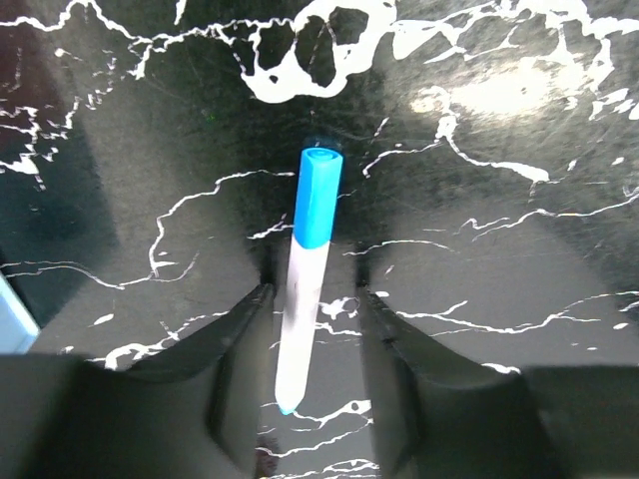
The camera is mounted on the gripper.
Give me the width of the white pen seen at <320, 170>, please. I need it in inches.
Maybe 0.5 inches.
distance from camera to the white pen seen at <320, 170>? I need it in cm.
It's roughly 11.4 centimeters from the lens.
